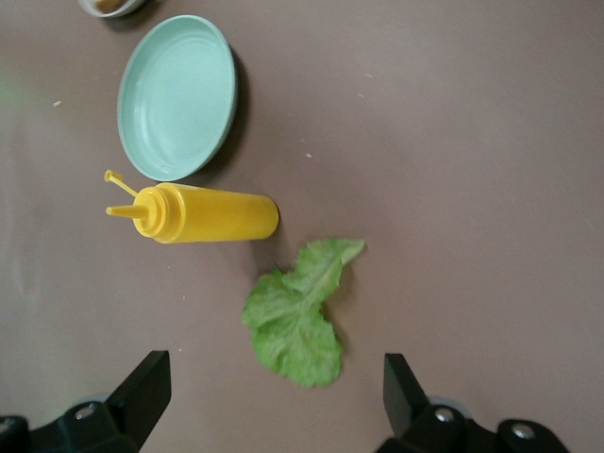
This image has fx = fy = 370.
Of the yellow plastic squeeze bottle at (171,212) or the green lettuce leaf, which would a right-moving sweep hit last?
the green lettuce leaf
Suppose the image is a map with north at the bottom. Is the green lettuce leaf north of the yellow plastic squeeze bottle at (171,212)?
yes
